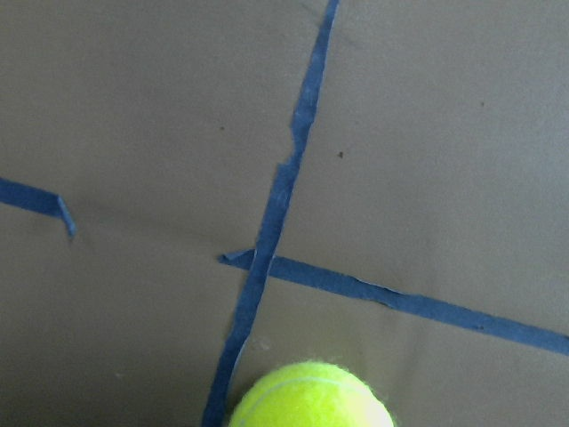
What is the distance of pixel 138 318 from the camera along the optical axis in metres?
0.181

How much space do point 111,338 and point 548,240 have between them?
21.3cm

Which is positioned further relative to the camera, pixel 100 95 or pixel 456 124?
pixel 456 124

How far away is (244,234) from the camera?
18.5cm

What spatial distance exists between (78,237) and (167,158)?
51 mm

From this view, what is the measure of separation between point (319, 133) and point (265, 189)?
3.5 centimetres

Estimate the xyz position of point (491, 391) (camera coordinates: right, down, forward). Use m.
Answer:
(0.103, 0.090, 0.205)

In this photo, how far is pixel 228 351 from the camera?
18.7 cm

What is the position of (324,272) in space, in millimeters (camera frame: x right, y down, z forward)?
(18, 28, 191)

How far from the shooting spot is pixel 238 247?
0.185m

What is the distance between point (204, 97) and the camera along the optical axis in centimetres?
18.1

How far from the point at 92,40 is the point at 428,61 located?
0.492ft

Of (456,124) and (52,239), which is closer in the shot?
(52,239)

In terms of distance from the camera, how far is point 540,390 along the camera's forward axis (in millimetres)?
208

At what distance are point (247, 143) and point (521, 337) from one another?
16.6cm

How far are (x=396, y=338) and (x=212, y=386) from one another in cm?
8.9

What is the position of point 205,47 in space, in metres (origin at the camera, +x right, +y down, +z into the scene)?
(-0.035, -0.072, 0.180)

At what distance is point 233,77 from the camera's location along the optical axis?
18.2 centimetres

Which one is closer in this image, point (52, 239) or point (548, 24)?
point (52, 239)

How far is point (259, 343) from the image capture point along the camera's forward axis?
0.188 m

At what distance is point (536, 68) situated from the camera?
0.656 feet
